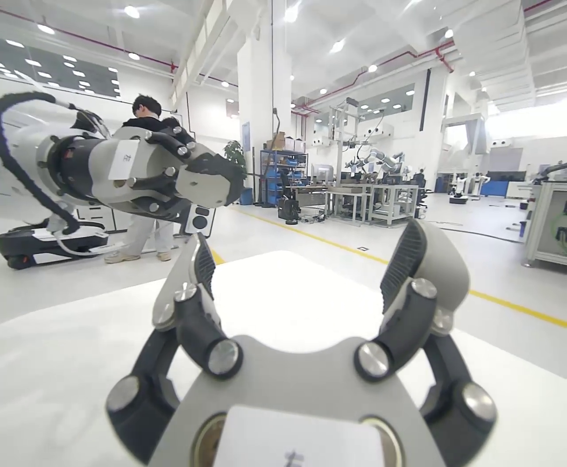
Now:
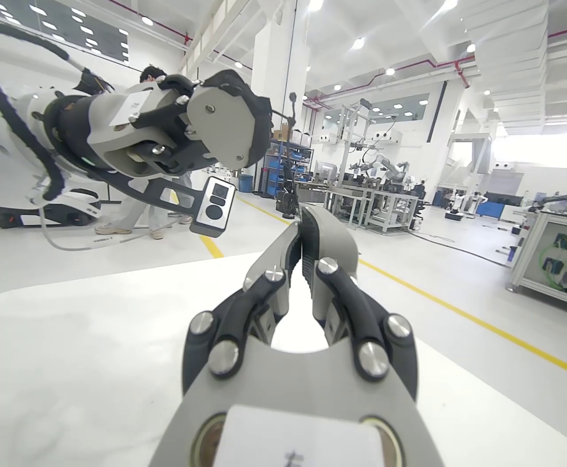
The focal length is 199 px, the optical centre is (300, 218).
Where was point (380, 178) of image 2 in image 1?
[376, 172]
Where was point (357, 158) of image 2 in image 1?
[351, 155]
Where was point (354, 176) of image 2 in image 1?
[351, 174]
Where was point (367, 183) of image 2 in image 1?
[365, 179]
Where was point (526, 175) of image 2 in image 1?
[526, 149]
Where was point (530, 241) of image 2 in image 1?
[538, 213]
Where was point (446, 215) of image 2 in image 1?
[450, 200]
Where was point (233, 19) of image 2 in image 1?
[214, 42]
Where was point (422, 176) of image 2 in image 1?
[420, 165]
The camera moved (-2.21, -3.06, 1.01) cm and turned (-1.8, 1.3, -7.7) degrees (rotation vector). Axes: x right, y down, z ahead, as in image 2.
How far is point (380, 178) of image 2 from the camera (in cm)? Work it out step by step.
In image 1: (376, 172)
Lens distortion: small
With the camera's turn undone = (376, 172) rotated by (1.8, -1.3, 7.7) degrees = (377, 176)
Parallax in x = 377 - 380 = -3 px, too small to triangulate
Depth by eye ≈ 416.5 cm
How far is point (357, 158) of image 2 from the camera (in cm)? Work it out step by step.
In image 1: (351, 155)
Lens distortion: small
With the camera's turn undone = (351, 155) rotated by (1.8, -1.3, 7.7) degrees = (355, 156)
Parallax in x = 355 - 357 = -2 px, too small to triangulate
Depth by eye ≈ 473.1 cm
